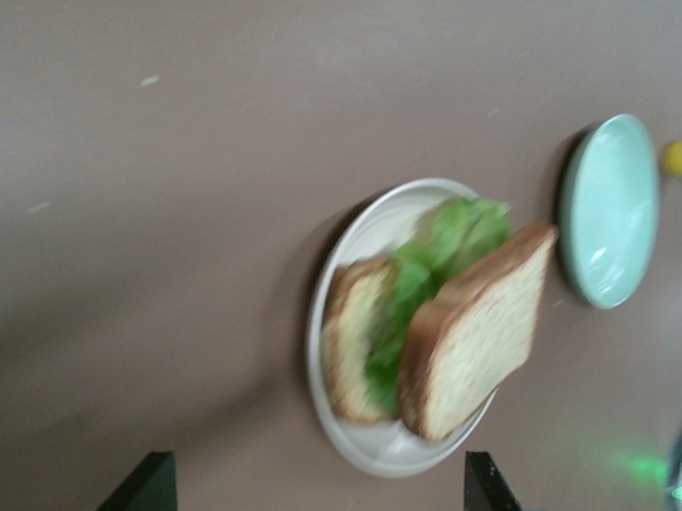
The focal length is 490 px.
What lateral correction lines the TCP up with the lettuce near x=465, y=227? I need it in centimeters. right by 8.8 centimeters
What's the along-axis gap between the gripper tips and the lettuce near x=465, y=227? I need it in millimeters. about 182 millimeters
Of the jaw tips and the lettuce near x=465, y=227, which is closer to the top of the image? the lettuce near x=465, y=227
